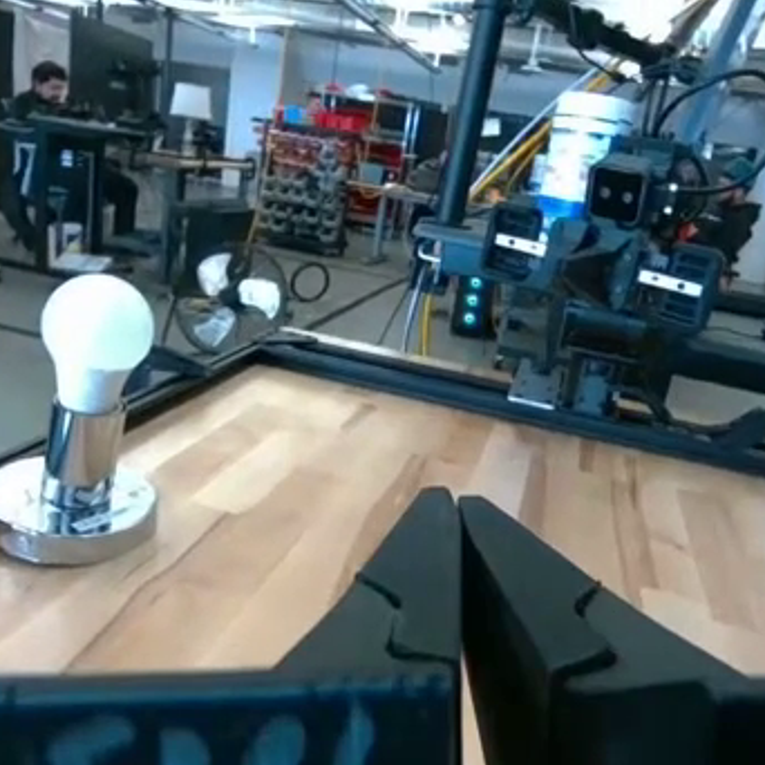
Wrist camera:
the silver ferrule at pixel 81,461 span - 4.6 centimeters
the silver ferrule at pixel 81,461 observed depth - 34.9 centimeters
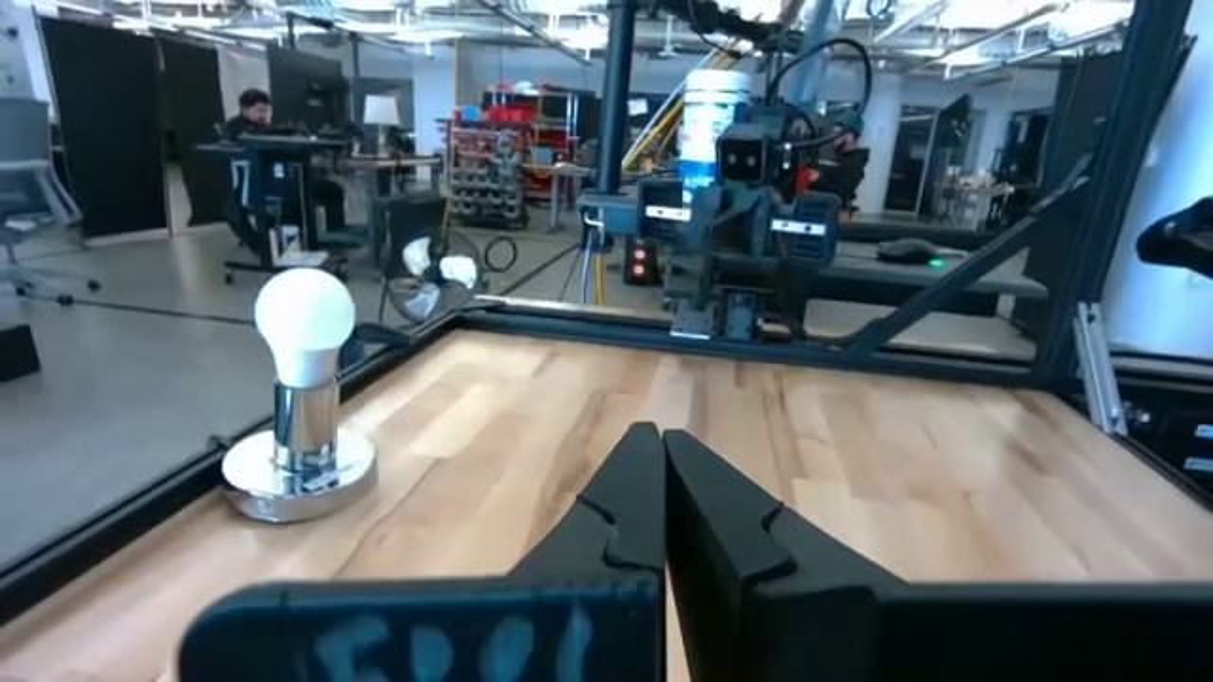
the silver ferrule at pixel 306,406 observed depth - 34.1 centimeters
